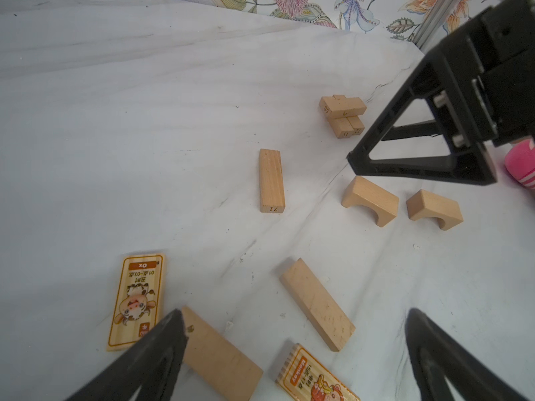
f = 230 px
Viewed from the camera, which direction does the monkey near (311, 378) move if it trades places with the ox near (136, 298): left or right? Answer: Left
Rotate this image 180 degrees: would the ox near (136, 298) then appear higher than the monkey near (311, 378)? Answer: No
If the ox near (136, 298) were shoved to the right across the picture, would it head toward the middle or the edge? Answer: The middle
